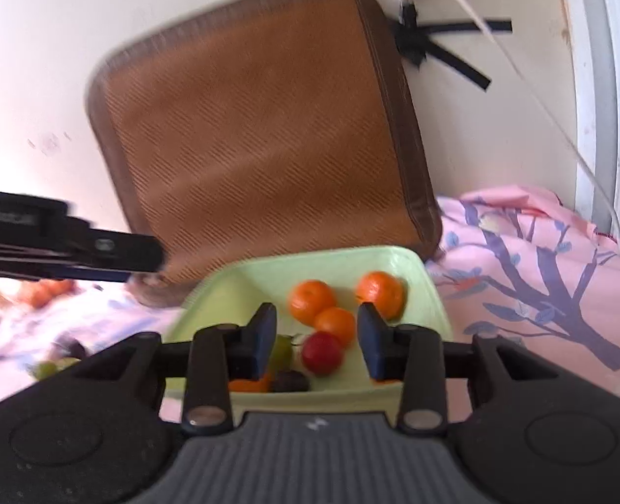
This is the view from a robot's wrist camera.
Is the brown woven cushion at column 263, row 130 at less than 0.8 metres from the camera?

yes

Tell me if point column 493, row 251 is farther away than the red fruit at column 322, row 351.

yes

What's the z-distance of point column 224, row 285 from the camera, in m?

0.308 metres

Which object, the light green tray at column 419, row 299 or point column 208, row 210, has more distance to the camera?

point column 208, row 210

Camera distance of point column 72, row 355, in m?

0.271 metres

